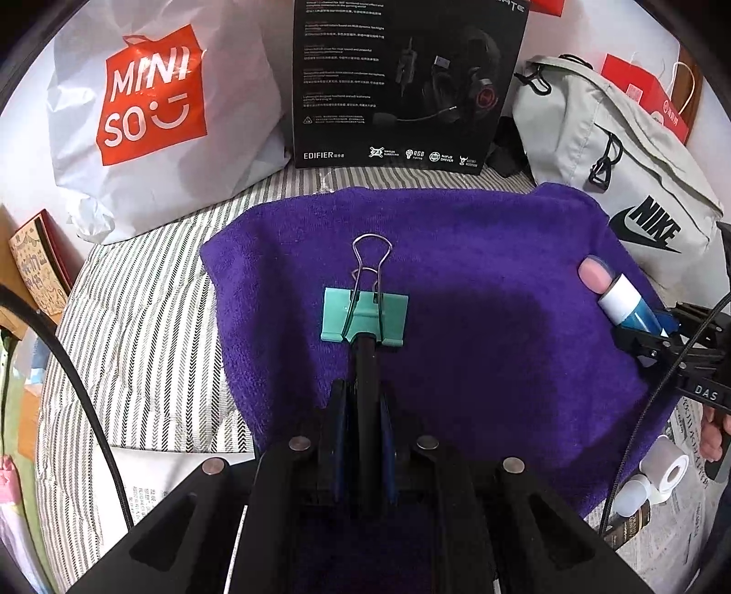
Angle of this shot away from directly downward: 37 degrees
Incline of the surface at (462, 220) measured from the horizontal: 59 degrees
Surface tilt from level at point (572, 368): 0 degrees
